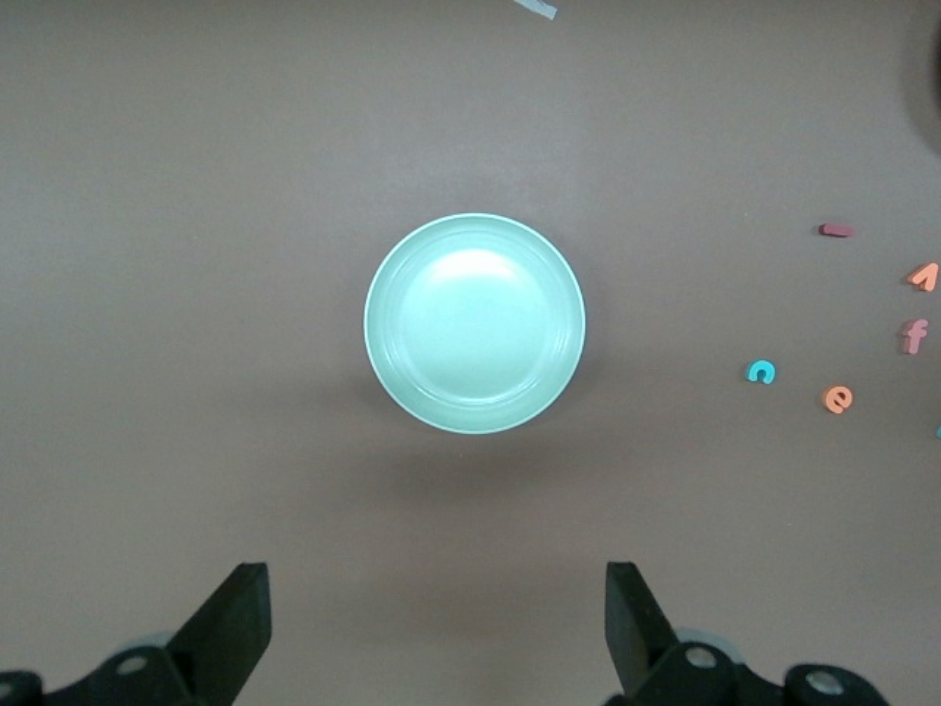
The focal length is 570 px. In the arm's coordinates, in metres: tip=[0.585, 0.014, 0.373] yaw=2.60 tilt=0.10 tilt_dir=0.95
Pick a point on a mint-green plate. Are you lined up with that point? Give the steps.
Mint-green plate: at (475, 308)
Where the gripper would land: (466, 352)
Gap right in the image ≈ 0.009 m
Gap up in the image ≈ 0.041 m
Image right, in the arm's axes = (cos(yaw), sin(yaw)) = (cos(2.60), sin(2.60)) = (-0.857, 0.516)
Image up, in the arm's axes = (-sin(yaw), cos(yaw)) = (-0.516, -0.857)
Move = gap right × image right + gap up × image up = 0.009 × (-0.857, 0.516) + 0.041 × (-0.516, -0.857) = (-0.029, -0.030) m
New position = tip + move = (0.585, 0.014) + (-0.029, -0.030) = (0.556, -0.016) m
Distance to move = √((-0.029)² + (-0.030)²) = 0.042 m
Lined up (within 0.02 m)? 0.042 ≥ 0.02, so no
